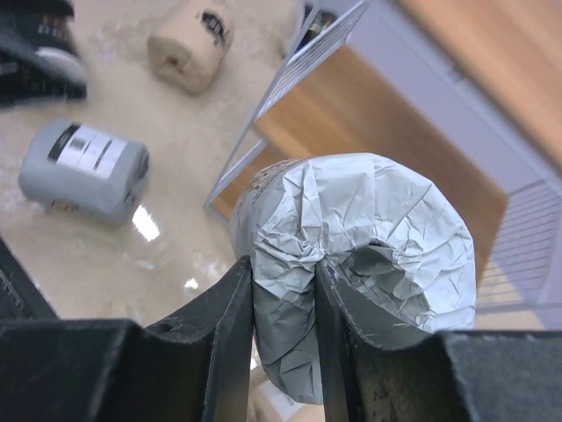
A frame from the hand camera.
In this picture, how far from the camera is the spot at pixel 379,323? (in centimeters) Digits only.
7.4
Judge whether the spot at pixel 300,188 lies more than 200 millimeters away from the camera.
no
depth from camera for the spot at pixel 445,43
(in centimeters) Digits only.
19.4
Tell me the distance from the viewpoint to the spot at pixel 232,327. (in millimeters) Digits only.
79
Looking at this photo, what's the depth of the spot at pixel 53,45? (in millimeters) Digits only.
434
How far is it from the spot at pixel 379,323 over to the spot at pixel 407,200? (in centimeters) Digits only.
8.0
